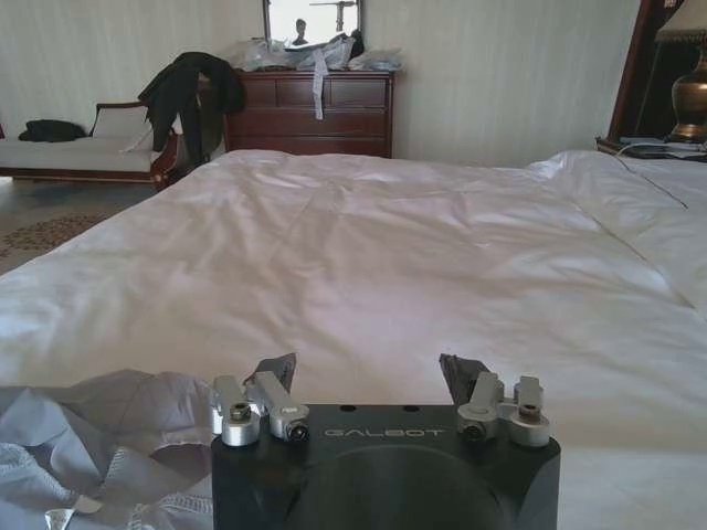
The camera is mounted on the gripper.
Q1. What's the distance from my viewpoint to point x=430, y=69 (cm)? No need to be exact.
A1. 312 centimeters

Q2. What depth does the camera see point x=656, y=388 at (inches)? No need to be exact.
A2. 17 inches

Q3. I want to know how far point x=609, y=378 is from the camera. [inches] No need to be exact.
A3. 18 inches

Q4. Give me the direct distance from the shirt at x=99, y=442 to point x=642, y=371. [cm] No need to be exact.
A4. 52 centimeters

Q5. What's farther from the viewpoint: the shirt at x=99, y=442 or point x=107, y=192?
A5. Point x=107, y=192

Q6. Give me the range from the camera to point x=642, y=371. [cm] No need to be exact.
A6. 46 centimeters

